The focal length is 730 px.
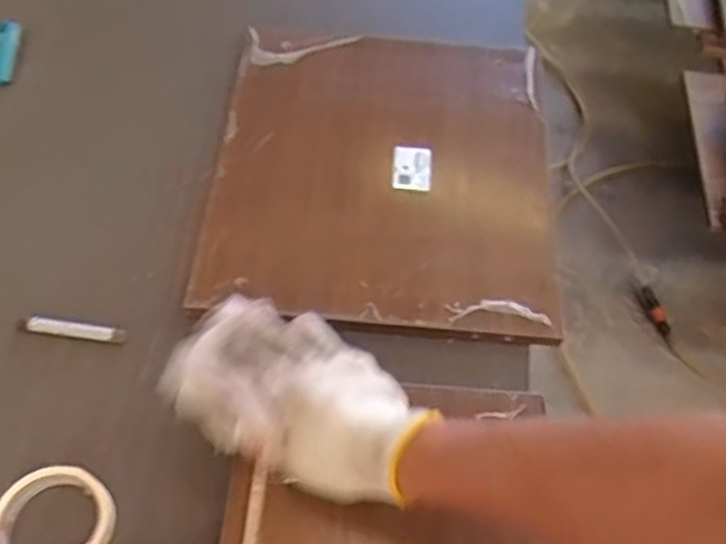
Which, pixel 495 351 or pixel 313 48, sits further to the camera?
pixel 313 48

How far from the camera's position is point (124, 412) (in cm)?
67.1

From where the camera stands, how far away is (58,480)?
60.8 cm

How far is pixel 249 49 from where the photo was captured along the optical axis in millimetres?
878

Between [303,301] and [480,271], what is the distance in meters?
0.183

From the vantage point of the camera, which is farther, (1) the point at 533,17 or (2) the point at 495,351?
(1) the point at 533,17

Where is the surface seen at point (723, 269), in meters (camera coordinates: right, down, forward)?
(0.757, -0.005, 1.534)

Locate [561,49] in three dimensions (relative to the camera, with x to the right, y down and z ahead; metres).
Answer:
(0.487, -0.547, 1.799)

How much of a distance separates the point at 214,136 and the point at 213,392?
366 millimetres

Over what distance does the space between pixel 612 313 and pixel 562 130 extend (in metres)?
0.494

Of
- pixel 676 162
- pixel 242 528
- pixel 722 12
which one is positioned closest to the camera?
pixel 242 528

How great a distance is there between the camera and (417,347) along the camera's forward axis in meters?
0.715

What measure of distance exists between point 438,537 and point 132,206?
0.453 meters

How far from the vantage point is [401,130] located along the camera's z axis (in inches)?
32.45

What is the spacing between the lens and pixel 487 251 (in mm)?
759

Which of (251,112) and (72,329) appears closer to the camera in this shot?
(72,329)

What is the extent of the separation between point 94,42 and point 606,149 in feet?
4.485

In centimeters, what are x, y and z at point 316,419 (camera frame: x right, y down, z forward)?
(-3.3, 10.6, 52.3)

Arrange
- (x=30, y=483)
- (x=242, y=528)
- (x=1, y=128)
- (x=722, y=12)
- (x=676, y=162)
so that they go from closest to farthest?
(x=242, y=528) < (x=30, y=483) < (x=1, y=128) < (x=722, y=12) < (x=676, y=162)

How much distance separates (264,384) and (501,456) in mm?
195

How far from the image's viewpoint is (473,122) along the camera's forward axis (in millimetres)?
834

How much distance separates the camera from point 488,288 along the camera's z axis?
73.1 cm

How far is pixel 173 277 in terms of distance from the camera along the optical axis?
721mm
